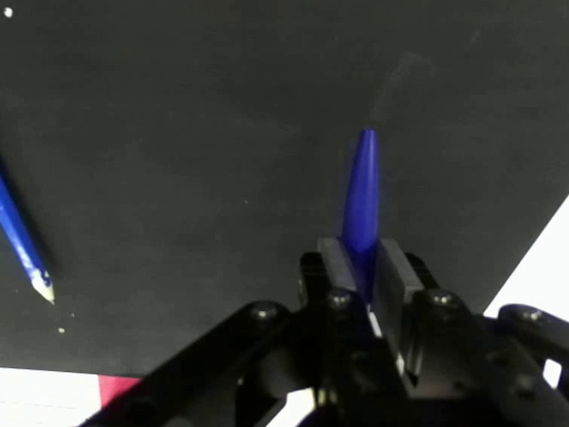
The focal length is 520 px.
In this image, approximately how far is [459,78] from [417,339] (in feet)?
0.280

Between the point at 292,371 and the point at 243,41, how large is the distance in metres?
0.094

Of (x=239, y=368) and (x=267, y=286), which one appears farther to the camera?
(x=267, y=286)

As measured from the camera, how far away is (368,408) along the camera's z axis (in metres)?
0.082

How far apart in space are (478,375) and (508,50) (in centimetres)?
10.7

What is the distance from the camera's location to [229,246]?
0.689ft

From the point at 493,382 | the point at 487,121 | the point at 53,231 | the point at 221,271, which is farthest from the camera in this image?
the point at 221,271

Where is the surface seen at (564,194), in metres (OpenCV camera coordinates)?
(0.105, -0.007, 0.200)

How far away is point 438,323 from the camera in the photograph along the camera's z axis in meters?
0.114

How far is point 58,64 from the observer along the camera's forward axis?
0.152 m

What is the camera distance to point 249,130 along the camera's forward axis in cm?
17.2

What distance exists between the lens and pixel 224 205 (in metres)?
0.195

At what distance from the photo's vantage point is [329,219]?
0.665 ft

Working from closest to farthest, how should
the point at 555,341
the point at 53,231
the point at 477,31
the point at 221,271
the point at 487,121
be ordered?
the point at 555,341
the point at 477,31
the point at 487,121
the point at 53,231
the point at 221,271

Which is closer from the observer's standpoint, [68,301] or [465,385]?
[465,385]

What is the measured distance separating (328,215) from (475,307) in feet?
0.317

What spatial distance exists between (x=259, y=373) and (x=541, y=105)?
12.9cm

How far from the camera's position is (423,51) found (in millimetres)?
156

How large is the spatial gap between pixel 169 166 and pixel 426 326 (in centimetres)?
10.6

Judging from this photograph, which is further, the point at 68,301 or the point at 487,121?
the point at 68,301

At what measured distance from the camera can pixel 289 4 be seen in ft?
0.473

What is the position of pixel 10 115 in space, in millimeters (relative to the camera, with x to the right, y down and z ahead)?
(-89, -32, 163)

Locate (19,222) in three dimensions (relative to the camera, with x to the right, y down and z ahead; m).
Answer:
(-0.097, 0.003, 0.185)
